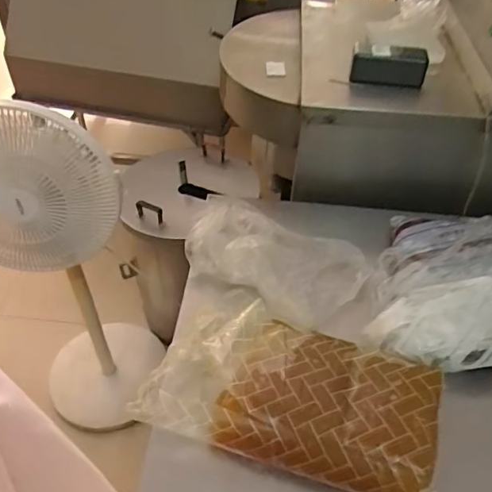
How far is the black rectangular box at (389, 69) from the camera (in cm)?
88.3
